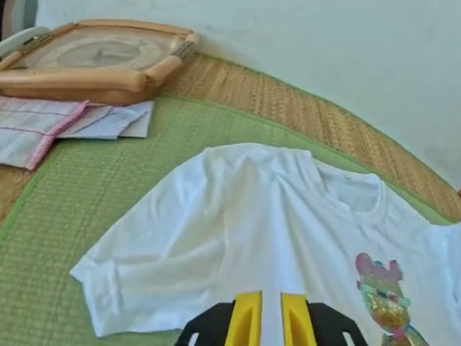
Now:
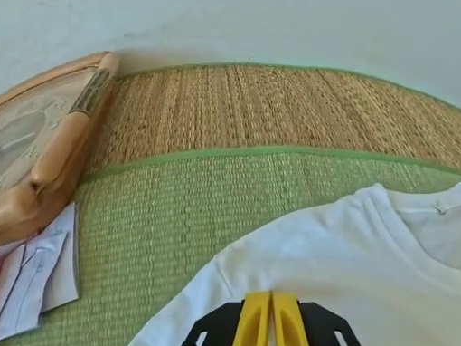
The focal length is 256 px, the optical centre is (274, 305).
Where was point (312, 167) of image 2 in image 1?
[289, 138]
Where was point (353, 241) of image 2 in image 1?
[299, 170]
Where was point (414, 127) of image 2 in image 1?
[365, 147]
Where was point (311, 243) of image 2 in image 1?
[277, 161]
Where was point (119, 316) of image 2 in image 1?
[166, 152]
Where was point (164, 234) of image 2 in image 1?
[202, 132]
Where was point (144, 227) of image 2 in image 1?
[191, 126]
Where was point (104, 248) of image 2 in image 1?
[166, 126]
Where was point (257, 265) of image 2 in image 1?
[247, 158]
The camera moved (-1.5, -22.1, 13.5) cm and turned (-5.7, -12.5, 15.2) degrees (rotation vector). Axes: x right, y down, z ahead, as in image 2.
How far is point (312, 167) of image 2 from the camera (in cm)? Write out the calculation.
Match in image 1: (289, 138)
Lens distortion: too large to triangulate
Estimated depth ~ 26.8 cm
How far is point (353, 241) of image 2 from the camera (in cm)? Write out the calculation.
Match in image 1: (299, 170)
Lens distortion: too large to triangulate
Estimated depth ~ 22.9 cm
